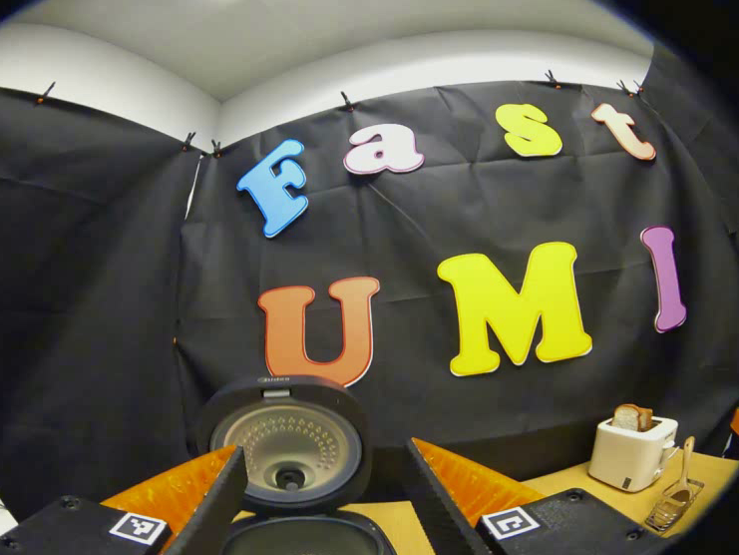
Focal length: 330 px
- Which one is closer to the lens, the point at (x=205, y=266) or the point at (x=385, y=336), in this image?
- The point at (x=385, y=336) is nearer the lens.
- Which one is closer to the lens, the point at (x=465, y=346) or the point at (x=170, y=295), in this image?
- The point at (x=465, y=346) is nearer the lens.
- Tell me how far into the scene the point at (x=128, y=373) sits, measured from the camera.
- Looks like 60.3 cm.
